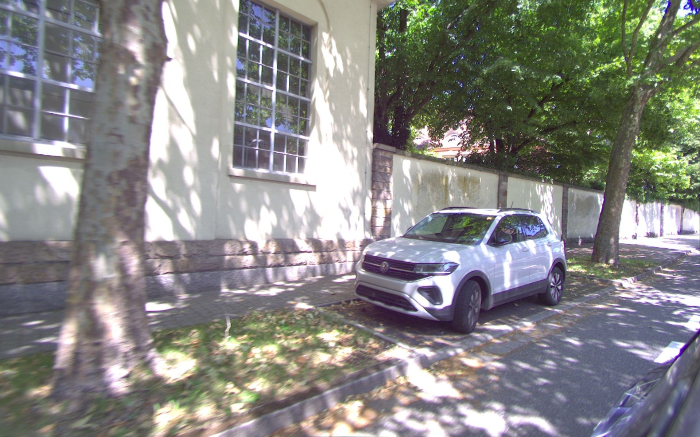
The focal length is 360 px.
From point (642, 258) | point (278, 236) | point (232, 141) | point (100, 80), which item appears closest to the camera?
point (100, 80)

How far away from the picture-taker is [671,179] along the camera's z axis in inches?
996

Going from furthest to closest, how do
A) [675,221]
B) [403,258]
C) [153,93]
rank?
[675,221] → [403,258] → [153,93]

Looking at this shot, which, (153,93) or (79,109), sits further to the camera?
(79,109)

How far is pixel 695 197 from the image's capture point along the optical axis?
31269 millimetres

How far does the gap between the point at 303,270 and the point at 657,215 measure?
28190 mm

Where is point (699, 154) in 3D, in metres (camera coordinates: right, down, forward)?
(25.28, -4.12, 25.83)

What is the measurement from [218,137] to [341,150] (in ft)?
9.17

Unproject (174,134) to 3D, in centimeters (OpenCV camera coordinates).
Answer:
(-275, -124, 585)

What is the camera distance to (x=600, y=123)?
53.0 ft

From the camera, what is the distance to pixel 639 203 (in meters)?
22.6

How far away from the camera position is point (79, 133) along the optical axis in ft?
17.3

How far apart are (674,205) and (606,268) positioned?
25291mm

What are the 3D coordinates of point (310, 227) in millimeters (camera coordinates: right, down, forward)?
(-735, 269, 7697)

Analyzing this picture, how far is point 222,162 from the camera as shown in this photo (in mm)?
6425

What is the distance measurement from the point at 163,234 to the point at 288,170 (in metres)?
2.89

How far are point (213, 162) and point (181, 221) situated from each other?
112cm

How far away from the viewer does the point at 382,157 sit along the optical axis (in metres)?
8.92

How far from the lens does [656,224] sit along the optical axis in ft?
81.1

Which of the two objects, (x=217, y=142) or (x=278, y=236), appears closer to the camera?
(x=217, y=142)

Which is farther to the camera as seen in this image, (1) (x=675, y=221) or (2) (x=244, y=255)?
(1) (x=675, y=221)

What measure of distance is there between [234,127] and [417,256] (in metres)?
4.47

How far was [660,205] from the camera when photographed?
25201mm
